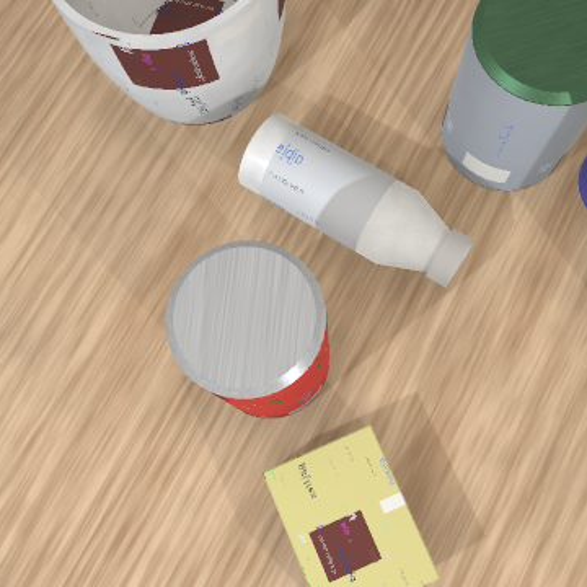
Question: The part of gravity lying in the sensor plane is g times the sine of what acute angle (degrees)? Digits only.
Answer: 14

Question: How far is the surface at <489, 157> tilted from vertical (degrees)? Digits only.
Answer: 0

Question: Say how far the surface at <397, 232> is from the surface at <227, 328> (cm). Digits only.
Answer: 12.8

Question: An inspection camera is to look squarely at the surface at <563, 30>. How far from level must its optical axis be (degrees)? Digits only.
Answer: 90

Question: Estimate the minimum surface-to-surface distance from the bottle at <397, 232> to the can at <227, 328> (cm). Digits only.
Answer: 4.1

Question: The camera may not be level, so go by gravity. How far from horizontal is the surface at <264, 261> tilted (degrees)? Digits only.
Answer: 0

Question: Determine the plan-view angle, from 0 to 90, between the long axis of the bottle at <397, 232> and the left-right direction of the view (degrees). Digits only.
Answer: 33

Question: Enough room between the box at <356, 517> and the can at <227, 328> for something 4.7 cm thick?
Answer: no

